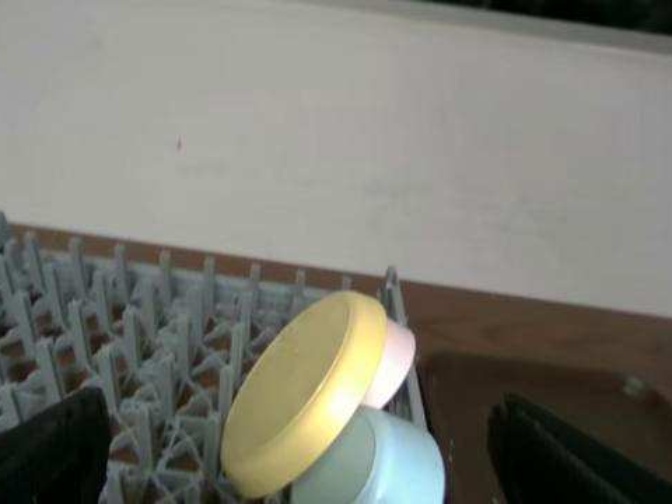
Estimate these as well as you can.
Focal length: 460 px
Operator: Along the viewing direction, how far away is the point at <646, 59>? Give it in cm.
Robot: 56.6 cm
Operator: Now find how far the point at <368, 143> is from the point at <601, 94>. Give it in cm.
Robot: 29.0 cm
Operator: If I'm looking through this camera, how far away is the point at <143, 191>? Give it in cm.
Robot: 64.6 cm
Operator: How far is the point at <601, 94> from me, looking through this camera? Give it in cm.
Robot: 58.5 cm
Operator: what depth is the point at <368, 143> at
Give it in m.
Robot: 0.613 m
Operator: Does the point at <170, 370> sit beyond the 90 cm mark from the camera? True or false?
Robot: false
